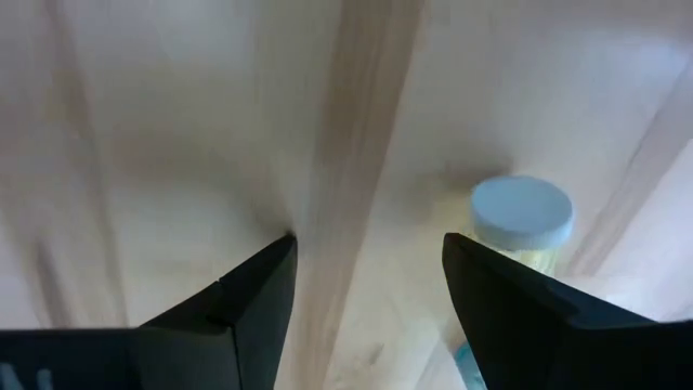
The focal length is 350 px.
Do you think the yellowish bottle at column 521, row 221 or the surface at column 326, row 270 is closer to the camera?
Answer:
the yellowish bottle at column 521, row 221
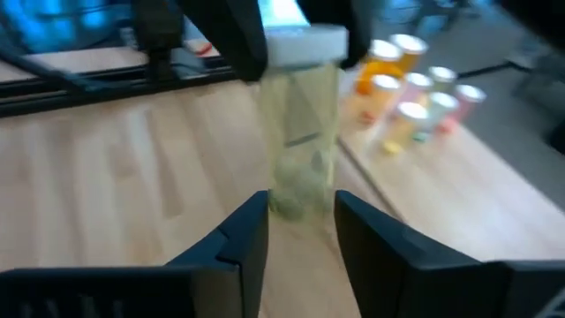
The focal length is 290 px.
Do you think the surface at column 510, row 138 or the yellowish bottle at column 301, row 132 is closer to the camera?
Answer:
the yellowish bottle at column 301, row 132
